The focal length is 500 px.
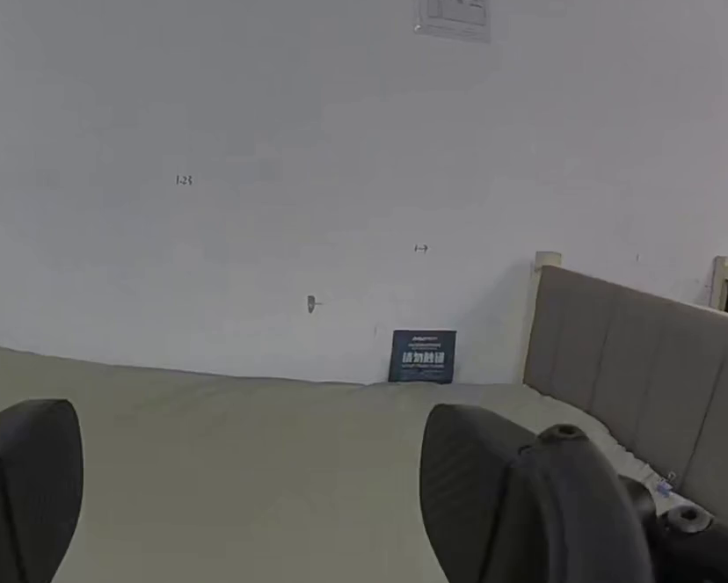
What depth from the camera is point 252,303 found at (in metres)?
1.198

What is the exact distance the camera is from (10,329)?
3.532 feet

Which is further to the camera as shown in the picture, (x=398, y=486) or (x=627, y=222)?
(x=627, y=222)

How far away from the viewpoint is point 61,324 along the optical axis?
1.105 meters

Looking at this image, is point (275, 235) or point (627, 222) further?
point (627, 222)

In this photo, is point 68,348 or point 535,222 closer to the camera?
point 68,348

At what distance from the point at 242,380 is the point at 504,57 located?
41.72 inches

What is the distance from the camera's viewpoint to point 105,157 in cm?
105.4

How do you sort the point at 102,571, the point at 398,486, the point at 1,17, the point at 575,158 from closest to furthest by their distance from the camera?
the point at 102,571 < the point at 398,486 < the point at 1,17 < the point at 575,158

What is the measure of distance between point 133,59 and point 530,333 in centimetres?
124.8

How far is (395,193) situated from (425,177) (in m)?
0.090

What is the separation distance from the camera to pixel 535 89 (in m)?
1.251

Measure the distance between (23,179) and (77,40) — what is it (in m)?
0.388

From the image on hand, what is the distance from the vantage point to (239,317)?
1.197 m

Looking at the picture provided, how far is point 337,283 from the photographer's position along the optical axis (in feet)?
4.043

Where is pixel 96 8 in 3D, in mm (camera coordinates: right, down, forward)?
(-652, -694, 970)

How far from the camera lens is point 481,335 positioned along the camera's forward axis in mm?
1342

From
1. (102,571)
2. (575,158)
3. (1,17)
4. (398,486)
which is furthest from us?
(575,158)

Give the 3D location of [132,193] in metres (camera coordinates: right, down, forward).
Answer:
(-0.551, -0.223, 1.086)

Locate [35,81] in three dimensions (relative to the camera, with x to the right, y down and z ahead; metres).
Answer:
(-0.810, -0.505, 0.973)

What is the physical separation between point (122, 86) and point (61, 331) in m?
0.644

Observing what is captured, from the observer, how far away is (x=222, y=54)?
106.5cm

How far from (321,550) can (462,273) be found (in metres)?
0.847
